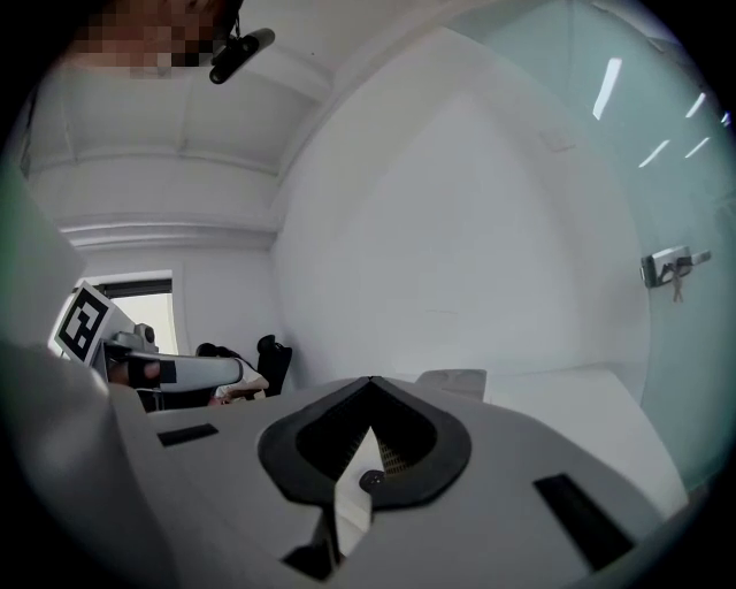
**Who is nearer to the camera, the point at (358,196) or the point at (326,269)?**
The point at (358,196).

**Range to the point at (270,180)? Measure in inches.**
71.5 inches.

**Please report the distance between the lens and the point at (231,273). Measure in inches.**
56.5 inches.

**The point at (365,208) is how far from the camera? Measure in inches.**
31.0 inches.

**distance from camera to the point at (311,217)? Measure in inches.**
43.9 inches.

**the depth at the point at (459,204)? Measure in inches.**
20.1 inches.

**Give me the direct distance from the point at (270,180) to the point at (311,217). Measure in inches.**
57.3 inches.

